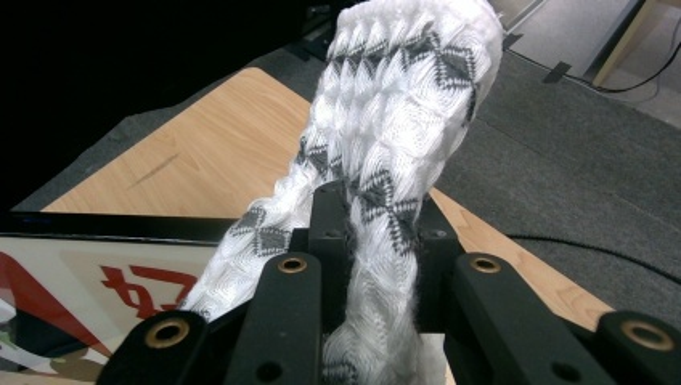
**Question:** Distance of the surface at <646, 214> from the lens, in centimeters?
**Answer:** The depth is 107.3 centimeters.

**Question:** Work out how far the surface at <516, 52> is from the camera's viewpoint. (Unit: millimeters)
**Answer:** Looks like 1491 millimeters.

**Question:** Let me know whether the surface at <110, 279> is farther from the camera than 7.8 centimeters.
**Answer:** yep

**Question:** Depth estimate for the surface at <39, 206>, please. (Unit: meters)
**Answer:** The depth is 1.221 meters.

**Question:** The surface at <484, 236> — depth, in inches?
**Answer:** It's roughly 16.1 inches from the lens.

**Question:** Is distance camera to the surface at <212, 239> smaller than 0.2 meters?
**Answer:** yep

